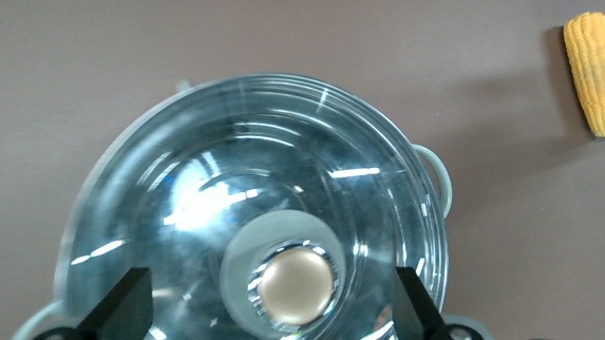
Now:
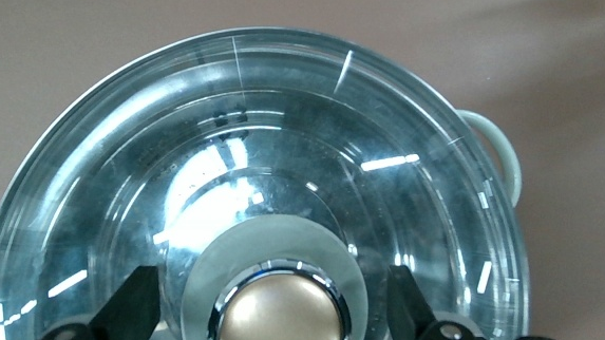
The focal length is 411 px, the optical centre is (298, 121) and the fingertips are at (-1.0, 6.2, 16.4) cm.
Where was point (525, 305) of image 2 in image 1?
[443, 292]
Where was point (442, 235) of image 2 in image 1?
[392, 232]
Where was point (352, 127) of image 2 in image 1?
[328, 142]
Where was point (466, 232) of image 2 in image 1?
[410, 233]
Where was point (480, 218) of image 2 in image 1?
[421, 223]
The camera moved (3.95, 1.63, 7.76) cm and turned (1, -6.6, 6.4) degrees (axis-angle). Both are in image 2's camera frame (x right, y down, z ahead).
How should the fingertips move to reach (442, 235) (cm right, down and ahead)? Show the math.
Match in image 1: (392, 232)
Lens distortion: small, but the parallax is too slight for a reliable depth
Depth ≈ 19.4 cm
Right of the camera = (x - centre x) × depth / focal length = (442 - 298) × 19.4 / 411 = 6.8 cm
Down from the camera = (y - centre y) × depth / focal length = (235 - 121) × 19.4 / 411 = 5.4 cm
From the fingertips = (right, down, depth) - fingertips = (6.8, 5.4, 19.4) - (-1.0, 6.2, 16.4) = (7.8, -0.8, 3.0) cm
Between the fingers? no
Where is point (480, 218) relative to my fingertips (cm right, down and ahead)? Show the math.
Match in image 1: (421, 223)
Lens distortion: small
Without the rotation = (421, 223) rotated by (-1, 6.6, -6.4) degrees = (487, 218)
Disparity in x = 487 - 480 = 7 px, too small to triangulate
Depth ≈ 18.7 cm
Right of the camera = (x - centre x) × depth / focal length = (480 - 298) × 18.7 / 411 = 8.3 cm
Down from the camera = (y - centre y) × depth / focal length = (218 - 121) × 18.7 / 411 = 4.4 cm
From the fingertips = (right, down, depth) - fingertips = (8.3, 4.4, 18.7) - (-1.0, 6.2, 16.4) = (9.3, -1.8, 2.3) cm
Between the fingers? no
